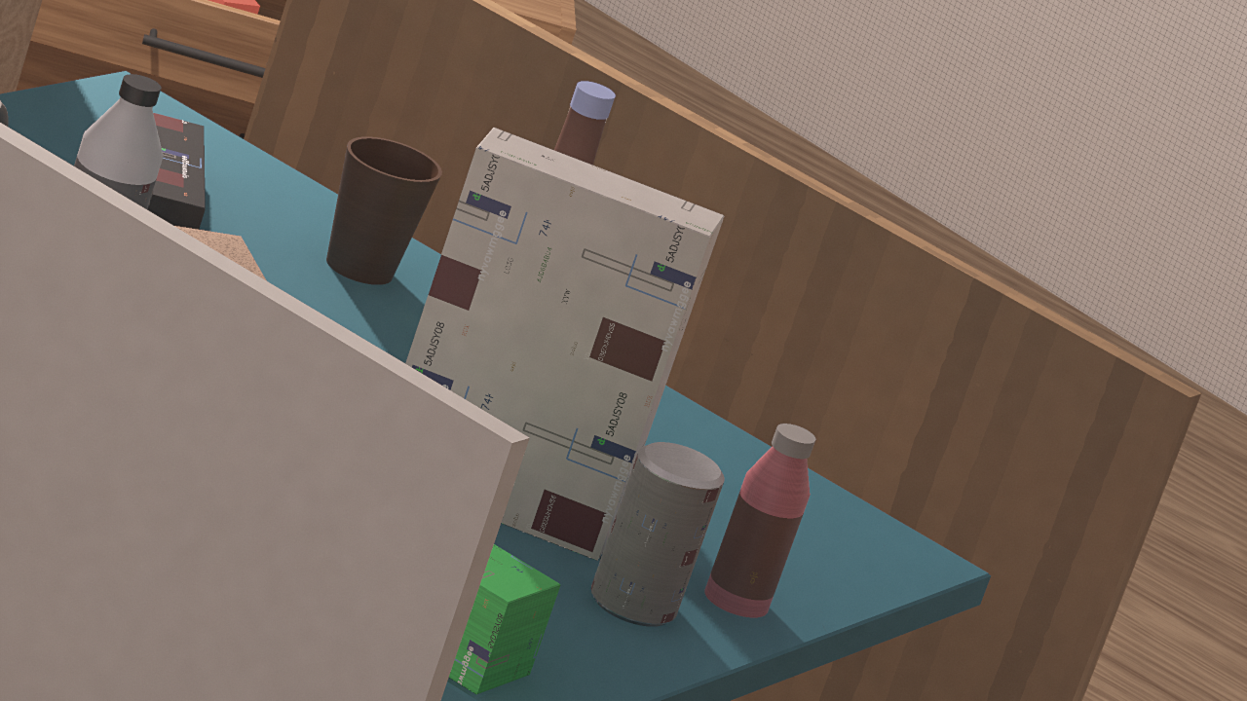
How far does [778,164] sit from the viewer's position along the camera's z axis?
469.1 cm

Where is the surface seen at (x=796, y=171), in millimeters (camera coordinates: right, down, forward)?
(145, -150, 4687)

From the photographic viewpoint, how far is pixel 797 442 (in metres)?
4.100

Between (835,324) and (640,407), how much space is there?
59.3 cm

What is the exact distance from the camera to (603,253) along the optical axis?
4.074m

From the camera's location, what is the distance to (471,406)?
11.868 feet

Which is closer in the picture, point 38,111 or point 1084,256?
point 38,111

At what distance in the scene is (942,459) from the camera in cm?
463.4

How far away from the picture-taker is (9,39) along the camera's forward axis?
4.802 meters

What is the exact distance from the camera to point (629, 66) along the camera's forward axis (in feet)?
26.155

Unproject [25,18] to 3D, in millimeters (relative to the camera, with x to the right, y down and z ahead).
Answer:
(-514, -286, 4807)

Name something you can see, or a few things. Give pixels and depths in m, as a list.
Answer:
- bottle (763, 526): 4.115 m
- can (657, 534): 4.041 m

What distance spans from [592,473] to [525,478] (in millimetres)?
52

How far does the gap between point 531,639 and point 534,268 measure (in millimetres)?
314

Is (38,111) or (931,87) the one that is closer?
(38,111)

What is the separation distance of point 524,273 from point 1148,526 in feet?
2.326

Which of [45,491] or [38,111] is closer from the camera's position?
[45,491]

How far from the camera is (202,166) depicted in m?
4.508
